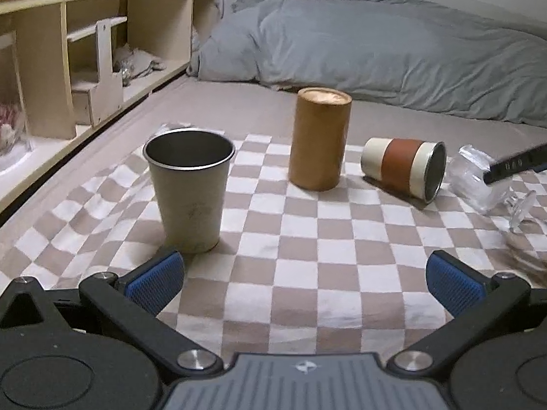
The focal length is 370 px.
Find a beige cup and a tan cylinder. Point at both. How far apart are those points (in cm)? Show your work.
Beige cup: at (410, 166), depth ≈ 45.2 cm
Tan cylinder: at (320, 109), depth ≈ 43.5 cm
Difference in the image plane ≈ 13.3 cm
Depth difference = 45.2 - 43.5 = 1.7 cm
Total distance = √(difference in the image plane² + depth difference²) = √(13.3² + 1.7²) = 13.4 cm
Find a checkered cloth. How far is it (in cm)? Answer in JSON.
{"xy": [304, 271], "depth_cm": 34.2}
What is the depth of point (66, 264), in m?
0.329
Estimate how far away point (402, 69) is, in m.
1.118
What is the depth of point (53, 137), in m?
0.562
